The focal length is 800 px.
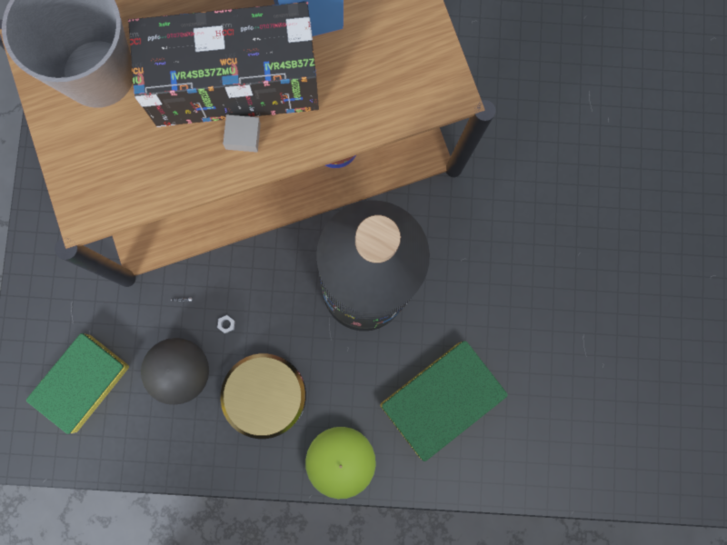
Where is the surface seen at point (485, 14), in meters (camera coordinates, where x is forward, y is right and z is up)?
(0.894, 0.137, 0.290)

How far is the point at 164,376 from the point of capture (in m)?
0.764

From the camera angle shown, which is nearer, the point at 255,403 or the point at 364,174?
the point at 255,403

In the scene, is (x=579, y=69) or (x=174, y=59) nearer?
(x=174, y=59)

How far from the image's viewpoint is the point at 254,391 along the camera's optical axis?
79.5cm

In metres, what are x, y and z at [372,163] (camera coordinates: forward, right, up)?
(0.860, 0.009, 0.118)

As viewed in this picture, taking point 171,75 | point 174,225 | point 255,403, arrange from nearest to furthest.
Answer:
point 171,75
point 255,403
point 174,225

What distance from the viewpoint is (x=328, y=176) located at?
85.6cm

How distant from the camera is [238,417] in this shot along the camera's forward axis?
79.1cm

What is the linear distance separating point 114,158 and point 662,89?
59.6cm

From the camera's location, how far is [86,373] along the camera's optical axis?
0.801m

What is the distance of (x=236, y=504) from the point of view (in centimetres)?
146.6

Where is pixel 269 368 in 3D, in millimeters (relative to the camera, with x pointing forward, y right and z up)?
(798, -94, -96)

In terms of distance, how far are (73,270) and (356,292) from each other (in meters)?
0.391

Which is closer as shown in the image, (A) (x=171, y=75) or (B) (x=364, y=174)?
(A) (x=171, y=75)

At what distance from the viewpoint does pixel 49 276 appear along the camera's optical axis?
0.839 m

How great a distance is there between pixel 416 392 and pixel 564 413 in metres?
0.165

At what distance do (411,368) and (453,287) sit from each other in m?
0.098

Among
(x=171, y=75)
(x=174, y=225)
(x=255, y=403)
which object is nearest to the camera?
(x=171, y=75)

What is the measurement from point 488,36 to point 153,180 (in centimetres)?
43.1

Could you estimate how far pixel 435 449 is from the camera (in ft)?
2.592

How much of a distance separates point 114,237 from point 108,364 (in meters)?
0.136

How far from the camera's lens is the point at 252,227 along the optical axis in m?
0.846
